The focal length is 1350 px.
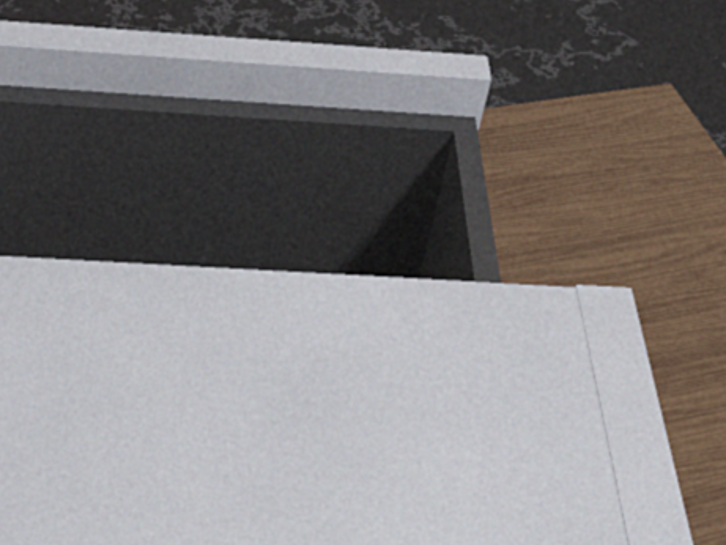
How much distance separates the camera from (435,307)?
34.6 centimetres

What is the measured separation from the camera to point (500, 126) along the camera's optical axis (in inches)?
43.67

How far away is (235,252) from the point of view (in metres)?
0.48

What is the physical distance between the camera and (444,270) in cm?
45.0

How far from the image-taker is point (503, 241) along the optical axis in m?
1.02

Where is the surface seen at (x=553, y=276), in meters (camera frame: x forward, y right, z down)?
(1.000, 0.141, 0.003)

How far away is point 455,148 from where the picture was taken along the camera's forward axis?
1.453ft

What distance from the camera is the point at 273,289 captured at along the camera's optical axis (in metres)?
0.34

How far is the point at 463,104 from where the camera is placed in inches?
17.71

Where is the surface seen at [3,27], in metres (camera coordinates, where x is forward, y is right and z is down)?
(0.428, -0.114, -0.078)

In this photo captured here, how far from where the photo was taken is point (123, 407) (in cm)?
31.2
